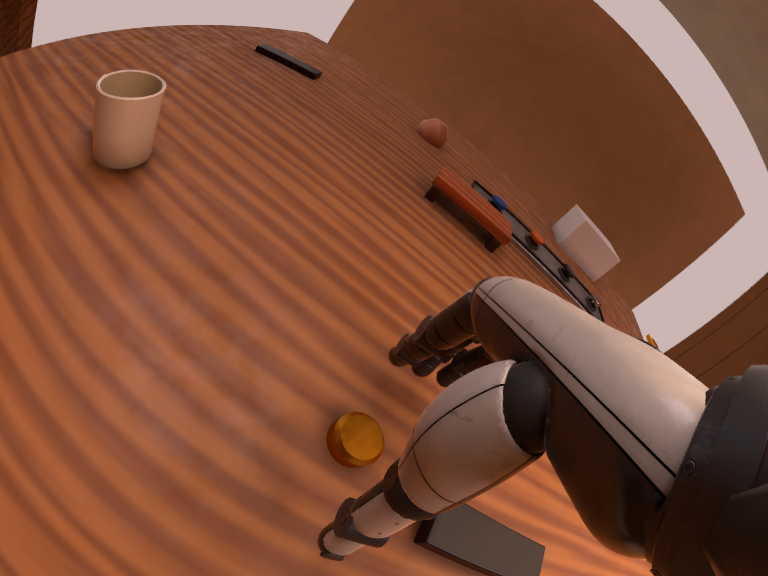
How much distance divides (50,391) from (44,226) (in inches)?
5.89

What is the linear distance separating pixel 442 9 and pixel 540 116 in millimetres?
1887

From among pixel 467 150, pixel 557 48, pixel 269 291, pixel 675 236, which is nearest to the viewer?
pixel 269 291

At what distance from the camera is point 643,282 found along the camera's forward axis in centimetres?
422.9

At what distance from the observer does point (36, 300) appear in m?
0.15

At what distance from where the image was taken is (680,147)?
294.4 cm

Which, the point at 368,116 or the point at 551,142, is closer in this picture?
the point at 368,116

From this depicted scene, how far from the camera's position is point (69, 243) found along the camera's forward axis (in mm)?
186

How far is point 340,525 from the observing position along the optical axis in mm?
139

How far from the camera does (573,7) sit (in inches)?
99.85

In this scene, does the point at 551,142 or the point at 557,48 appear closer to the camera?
the point at 557,48

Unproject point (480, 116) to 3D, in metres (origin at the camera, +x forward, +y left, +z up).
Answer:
(3.830, -1.269, 2.255)

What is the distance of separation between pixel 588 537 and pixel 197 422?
49.5 centimetres

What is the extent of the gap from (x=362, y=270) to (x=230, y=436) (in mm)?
230

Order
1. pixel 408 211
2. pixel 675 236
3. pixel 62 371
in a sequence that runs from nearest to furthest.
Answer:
1. pixel 62 371
2. pixel 408 211
3. pixel 675 236

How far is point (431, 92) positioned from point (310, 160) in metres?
4.22

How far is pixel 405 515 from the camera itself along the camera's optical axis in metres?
0.12

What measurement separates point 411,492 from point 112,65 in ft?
2.22

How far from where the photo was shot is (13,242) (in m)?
0.15

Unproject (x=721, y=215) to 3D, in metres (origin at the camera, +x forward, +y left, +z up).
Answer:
(3.090, -5.173, 1.111)

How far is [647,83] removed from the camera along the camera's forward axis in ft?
8.88

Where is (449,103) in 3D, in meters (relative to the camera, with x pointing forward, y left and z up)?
(3.857, -0.866, 2.440)

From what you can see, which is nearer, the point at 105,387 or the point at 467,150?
the point at 105,387
